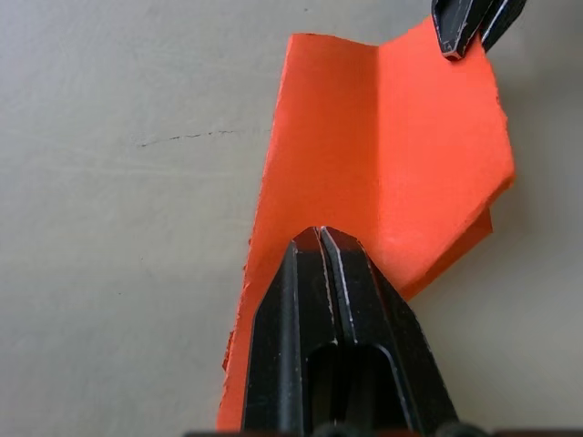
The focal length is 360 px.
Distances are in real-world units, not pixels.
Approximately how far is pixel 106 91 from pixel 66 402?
105 mm

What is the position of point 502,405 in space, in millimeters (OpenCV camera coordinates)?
(52, 46, 87)

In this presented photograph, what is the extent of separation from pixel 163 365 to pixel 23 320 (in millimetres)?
41

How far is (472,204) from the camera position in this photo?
0.299 ft

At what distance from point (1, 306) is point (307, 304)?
89mm

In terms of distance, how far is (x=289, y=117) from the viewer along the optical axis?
0.400 feet

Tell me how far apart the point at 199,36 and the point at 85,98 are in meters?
0.052

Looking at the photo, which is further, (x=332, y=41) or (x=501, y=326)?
(x=332, y=41)

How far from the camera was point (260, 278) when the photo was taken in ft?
0.317

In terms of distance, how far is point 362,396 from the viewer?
0.060 m

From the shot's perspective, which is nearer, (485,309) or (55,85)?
(485,309)

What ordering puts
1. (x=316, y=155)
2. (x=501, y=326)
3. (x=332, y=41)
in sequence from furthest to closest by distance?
1. (x=332, y=41)
2. (x=316, y=155)
3. (x=501, y=326)

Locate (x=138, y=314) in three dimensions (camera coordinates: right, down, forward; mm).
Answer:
(-41, 26, 96)

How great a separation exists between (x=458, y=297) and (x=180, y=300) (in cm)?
7.6

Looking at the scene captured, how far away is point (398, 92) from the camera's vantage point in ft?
0.414

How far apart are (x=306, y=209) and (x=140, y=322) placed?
5.5 centimetres

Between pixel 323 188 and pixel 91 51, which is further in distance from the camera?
pixel 91 51

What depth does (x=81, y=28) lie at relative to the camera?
15.0cm

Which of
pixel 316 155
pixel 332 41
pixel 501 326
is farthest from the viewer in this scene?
pixel 332 41

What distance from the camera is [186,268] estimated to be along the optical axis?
102mm

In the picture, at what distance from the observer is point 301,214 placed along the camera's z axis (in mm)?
105

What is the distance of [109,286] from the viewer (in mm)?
100

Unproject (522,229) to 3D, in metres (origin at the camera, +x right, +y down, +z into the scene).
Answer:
(0.070, 0.004, 0.108)
